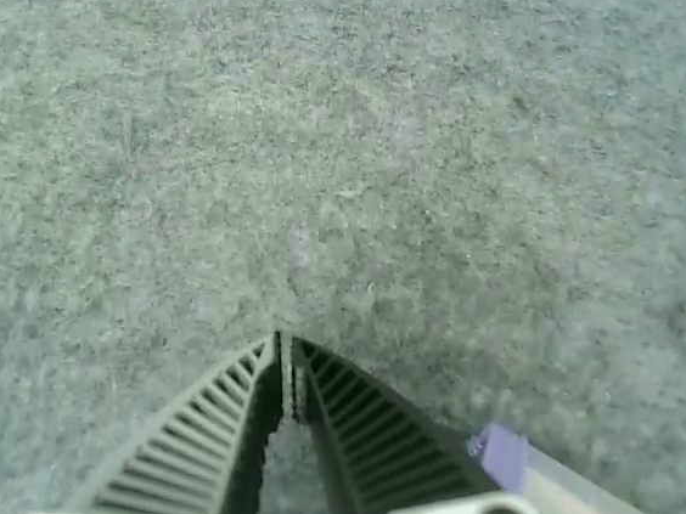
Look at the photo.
> Which is farther out, point (211,111) or point (194,314)?
point (211,111)
> Which is at a greater distance from the camera, point (265,83) or point (168,329)?
point (265,83)
> Roughly how far is point (265,83) from point (239,150) in the actual scene (centimeters)?
~3.5 cm
> Please determine how far apart point (194,314) and point (211,79) are. Use centimeters.
~10.1 cm
